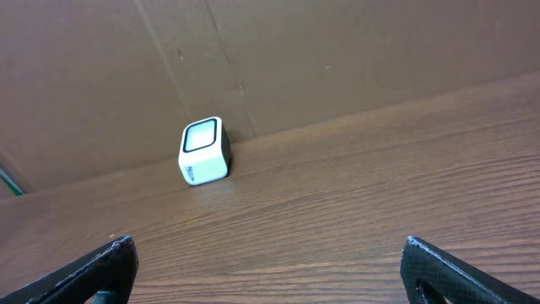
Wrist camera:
how far the spot at (514, 156) from the spot at (240, 67)
(in meters) Roughly is fine. Answer in JSON.
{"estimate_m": 0.48}
Which object, the brown cardboard wall at (337, 59) or the spot at (514, 156), has more distance to the camera? Answer in JSON.
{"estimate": "brown cardboard wall at (337, 59)"}
How far apart are the spot at (349, 140) and the brown cardboard wall at (337, 59) in real space, point to point? (in meters) Roughly is fine. Answer in JSON.
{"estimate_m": 0.17}
